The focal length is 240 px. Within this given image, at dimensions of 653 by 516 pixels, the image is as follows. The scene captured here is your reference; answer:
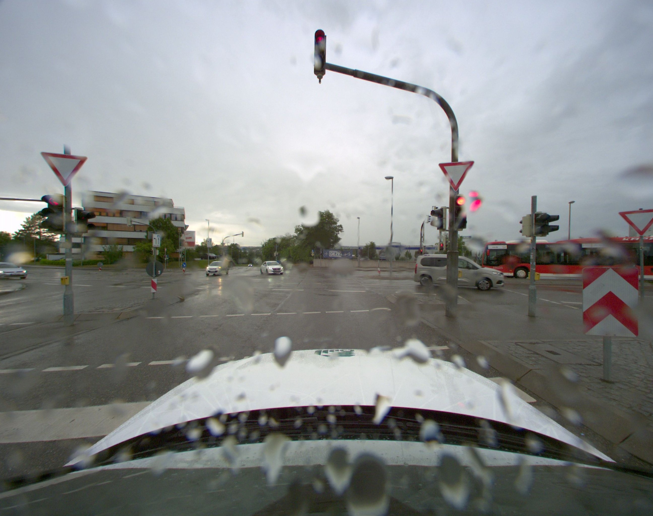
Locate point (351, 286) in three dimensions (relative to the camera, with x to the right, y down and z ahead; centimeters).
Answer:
(113, 165, 1346)

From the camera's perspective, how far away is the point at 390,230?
1982cm

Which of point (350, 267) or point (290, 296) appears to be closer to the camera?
point (290, 296)

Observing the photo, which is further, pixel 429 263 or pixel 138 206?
pixel 138 206

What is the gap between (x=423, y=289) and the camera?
12085 mm

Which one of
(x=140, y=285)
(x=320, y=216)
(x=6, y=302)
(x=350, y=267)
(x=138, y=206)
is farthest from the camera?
(x=138, y=206)

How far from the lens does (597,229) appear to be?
754 cm

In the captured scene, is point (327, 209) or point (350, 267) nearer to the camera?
point (350, 267)

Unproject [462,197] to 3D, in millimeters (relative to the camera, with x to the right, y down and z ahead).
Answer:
(3255, -1459, 6067)

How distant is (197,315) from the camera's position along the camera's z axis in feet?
22.1

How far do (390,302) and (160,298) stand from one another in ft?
27.0

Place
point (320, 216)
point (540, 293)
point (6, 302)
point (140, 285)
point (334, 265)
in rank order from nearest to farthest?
point (540, 293), point (140, 285), point (6, 302), point (334, 265), point (320, 216)

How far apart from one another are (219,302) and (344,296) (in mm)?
4694

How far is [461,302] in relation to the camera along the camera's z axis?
779cm

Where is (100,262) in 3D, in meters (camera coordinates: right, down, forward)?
(-48.50, 1.17, 51.46)

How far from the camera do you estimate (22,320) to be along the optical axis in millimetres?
6584

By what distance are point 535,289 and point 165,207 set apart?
73.0 metres

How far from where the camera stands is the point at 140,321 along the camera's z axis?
28.0 ft

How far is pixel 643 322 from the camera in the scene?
20.3ft

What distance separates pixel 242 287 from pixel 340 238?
3594 centimetres

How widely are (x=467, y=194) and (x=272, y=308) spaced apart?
20.7ft

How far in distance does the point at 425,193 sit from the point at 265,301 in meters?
6.42

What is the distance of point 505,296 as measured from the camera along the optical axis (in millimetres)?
10324
